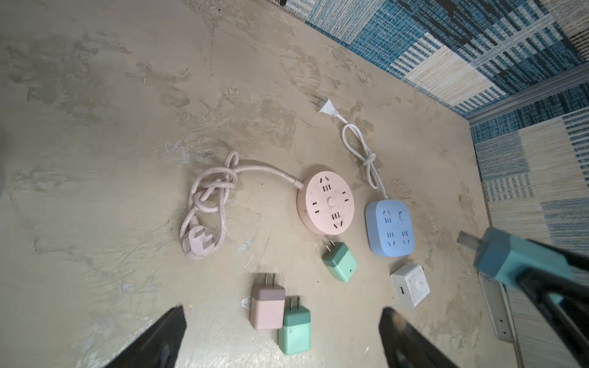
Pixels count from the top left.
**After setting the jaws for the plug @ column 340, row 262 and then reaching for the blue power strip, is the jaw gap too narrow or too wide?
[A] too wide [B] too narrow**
[B] too narrow

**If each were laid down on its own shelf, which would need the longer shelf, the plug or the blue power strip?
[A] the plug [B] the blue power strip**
[B] the blue power strip

